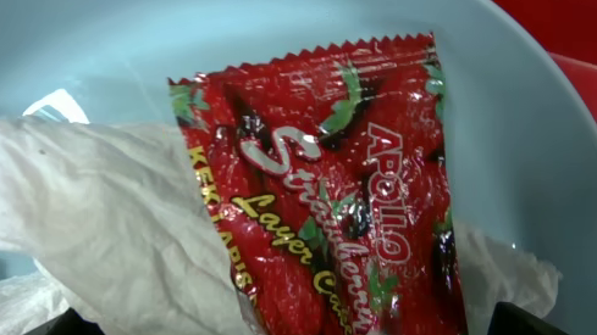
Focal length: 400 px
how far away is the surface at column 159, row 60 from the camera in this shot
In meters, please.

0.105 metres

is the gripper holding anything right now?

Doesn't look like it

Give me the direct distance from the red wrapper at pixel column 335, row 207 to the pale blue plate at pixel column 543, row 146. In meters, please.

0.061 metres

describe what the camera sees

A red Apollo strawberry layer cake wrapper and crumpled white tissue-like material sit in a pale blue dish, with a red surface at the upper right and dark gripper tips at the bottom edge.

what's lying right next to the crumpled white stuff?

A shiny packet with a serrated top edge is lying next to it, partly on top of it.

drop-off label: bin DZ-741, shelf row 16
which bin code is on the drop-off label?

The label gives bin DZ-741.

